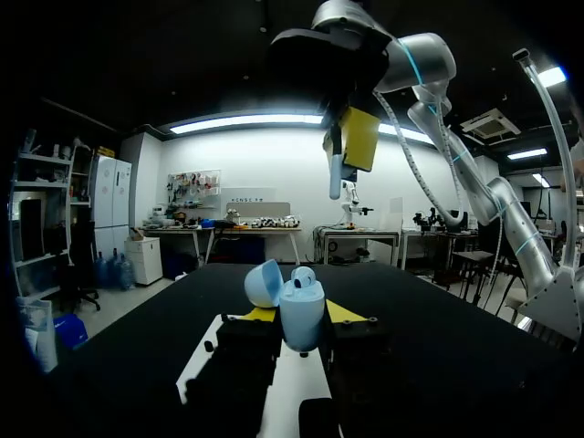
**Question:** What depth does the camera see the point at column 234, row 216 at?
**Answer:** around 2.87 metres

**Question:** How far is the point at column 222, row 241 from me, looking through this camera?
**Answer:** around 2.64 metres

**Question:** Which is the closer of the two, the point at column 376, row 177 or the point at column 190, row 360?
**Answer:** the point at column 190, row 360

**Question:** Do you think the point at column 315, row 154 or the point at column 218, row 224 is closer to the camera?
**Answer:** the point at column 218, row 224

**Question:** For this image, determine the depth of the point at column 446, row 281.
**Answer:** around 2.37 metres

